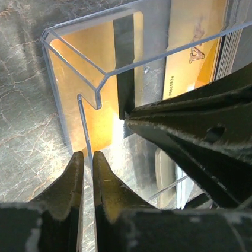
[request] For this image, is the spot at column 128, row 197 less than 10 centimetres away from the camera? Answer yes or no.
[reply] yes
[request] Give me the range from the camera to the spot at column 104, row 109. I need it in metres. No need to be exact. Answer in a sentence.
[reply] In this image, the depth of the spot at column 104, row 109 is roughly 0.18 metres.
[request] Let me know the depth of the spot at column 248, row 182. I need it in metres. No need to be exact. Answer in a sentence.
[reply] The range from the camera to the spot at column 248, row 182 is 0.13 metres.
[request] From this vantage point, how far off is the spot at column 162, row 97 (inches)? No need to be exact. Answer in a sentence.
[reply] From where the picture was taken, the spot at column 162, row 97 is about 8 inches away.
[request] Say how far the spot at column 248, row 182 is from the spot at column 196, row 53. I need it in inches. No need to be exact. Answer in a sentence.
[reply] The spot at column 248, row 182 and the spot at column 196, row 53 sit about 4 inches from each other.
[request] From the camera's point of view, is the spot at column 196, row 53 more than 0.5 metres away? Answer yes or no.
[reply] no
